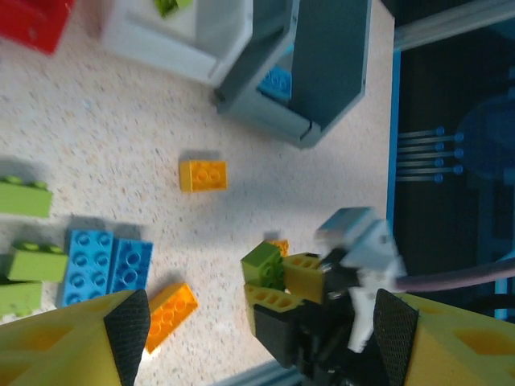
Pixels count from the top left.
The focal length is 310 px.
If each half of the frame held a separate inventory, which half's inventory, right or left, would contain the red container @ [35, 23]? Left
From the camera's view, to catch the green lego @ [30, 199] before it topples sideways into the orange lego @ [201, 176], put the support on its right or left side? Right
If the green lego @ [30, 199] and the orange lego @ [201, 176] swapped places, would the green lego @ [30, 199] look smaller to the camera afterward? Yes
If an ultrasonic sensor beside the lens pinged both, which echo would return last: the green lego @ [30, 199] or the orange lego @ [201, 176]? The orange lego
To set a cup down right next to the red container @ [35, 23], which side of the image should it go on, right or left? Left
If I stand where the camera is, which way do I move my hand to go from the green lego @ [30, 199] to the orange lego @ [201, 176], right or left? Right
